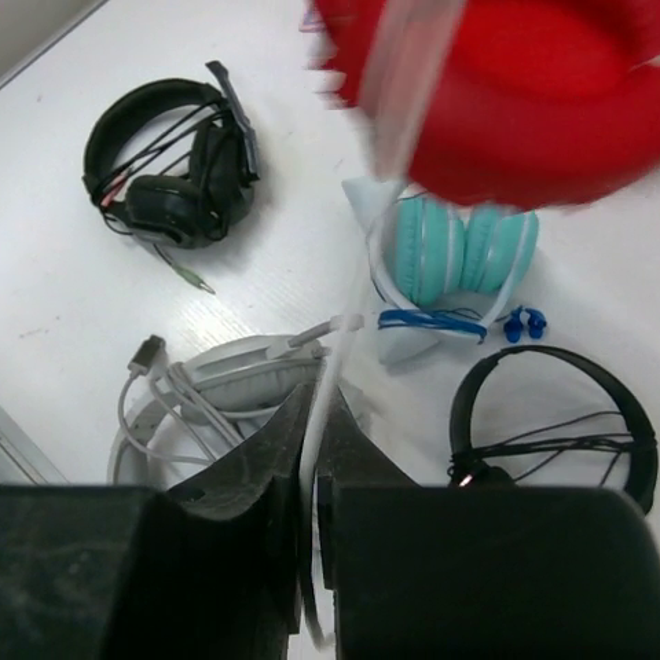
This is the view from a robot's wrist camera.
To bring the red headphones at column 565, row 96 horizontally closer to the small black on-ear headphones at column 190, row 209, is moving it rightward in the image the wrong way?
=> yes
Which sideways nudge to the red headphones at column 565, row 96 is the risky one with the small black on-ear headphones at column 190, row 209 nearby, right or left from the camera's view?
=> left
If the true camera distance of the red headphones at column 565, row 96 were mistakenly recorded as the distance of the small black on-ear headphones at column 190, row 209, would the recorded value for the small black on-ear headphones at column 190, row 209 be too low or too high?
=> too low
